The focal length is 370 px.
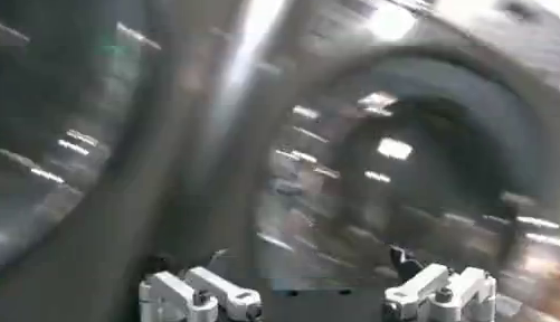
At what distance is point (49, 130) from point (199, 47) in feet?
0.890

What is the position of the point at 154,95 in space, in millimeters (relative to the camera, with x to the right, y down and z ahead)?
(-203, -106, 601)

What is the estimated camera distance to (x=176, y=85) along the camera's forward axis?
599 mm

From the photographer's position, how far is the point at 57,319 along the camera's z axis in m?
0.554

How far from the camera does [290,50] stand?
65.2 cm

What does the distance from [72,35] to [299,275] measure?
532 mm

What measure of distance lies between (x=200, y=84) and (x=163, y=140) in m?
0.110

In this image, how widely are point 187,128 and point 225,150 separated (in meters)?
0.082

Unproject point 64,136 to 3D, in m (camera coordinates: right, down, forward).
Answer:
(-0.344, -0.038, 0.591)

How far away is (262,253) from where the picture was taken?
63.6 centimetres

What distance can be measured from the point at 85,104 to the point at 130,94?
0.238 ft

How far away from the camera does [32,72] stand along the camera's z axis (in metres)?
0.569

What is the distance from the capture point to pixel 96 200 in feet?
1.935

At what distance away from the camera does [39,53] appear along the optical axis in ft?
1.865

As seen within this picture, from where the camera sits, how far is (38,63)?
56.9cm

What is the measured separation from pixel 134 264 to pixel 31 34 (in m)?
0.388

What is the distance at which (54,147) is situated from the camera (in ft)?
1.930

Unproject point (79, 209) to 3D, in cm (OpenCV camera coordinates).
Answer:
(-31.7, 7.7, 58.5)
